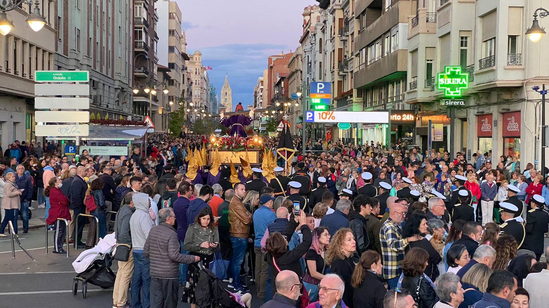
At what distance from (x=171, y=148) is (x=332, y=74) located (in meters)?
32.7

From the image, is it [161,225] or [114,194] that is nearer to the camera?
[161,225]

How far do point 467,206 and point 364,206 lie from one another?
13.0ft

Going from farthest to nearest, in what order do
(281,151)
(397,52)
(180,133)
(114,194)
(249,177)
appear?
1. (180,133)
2. (397,52)
3. (281,151)
4. (249,177)
5. (114,194)

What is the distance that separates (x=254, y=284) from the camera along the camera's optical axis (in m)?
10.6

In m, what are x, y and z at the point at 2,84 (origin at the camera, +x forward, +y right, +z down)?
(28.03, -13.32, -3.39)

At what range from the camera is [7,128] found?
101 feet

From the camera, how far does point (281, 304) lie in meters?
5.27

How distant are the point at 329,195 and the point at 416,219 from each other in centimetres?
278

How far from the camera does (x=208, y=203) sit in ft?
35.1

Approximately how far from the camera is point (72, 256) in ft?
41.4

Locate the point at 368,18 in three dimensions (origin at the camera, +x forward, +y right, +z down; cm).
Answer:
(4609, 757, -1088)

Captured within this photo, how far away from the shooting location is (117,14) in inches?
2272

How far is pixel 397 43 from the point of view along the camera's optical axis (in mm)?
35906

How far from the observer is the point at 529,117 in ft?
74.5

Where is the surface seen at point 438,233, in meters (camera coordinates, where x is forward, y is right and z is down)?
(7.71, 2.20, 1.08)

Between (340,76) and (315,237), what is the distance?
180 ft

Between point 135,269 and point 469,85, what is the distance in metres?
21.2

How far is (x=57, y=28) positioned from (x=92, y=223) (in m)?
27.5

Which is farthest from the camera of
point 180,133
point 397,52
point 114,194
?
point 180,133

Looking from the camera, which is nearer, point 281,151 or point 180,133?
point 281,151

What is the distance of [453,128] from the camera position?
2072cm

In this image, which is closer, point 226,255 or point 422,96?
point 226,255
